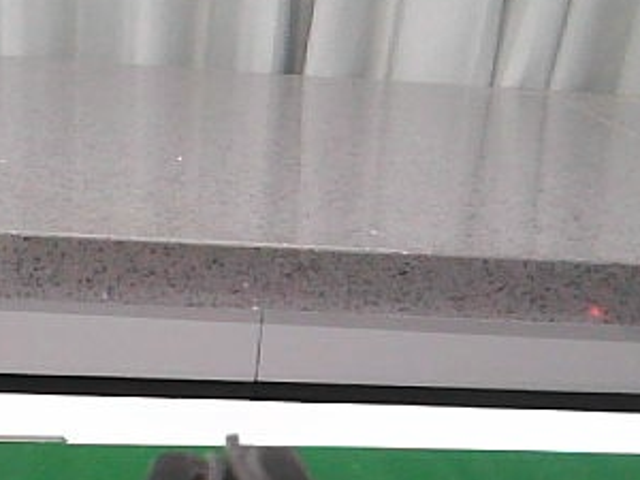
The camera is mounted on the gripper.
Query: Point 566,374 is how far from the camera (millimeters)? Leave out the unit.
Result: 640
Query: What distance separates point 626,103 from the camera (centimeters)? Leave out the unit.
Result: 118.8
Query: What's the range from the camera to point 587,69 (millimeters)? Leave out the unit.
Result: 1232
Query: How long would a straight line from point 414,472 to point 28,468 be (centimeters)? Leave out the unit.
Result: 14.5
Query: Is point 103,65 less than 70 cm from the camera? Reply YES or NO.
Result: NO.
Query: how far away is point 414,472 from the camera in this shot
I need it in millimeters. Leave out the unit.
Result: 402
